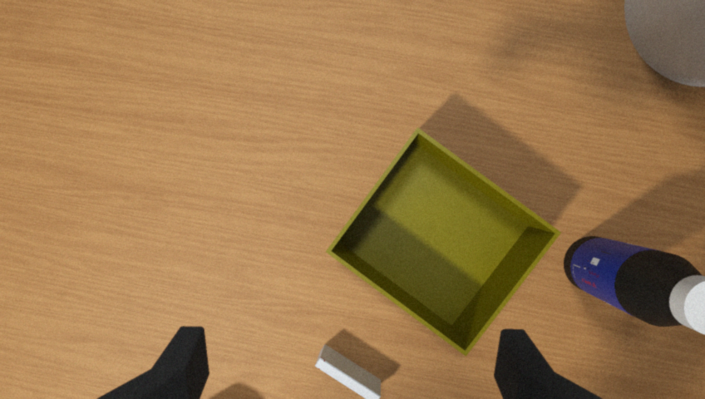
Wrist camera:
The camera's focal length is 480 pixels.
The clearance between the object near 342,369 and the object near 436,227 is 0.071 metres.
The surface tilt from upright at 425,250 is 90°.
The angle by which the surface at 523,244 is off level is 90°.
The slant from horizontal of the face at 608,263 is 90°.
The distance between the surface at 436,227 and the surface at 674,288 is 0.175 metres.
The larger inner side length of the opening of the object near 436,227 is 0.119 metres.
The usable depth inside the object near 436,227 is 0.061 metres.
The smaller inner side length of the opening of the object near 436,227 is 0.105 metres.
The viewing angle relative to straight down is 3°.
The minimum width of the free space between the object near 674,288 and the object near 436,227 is 0.036 metres.
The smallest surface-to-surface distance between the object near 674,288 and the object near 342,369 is 0.180 metres.
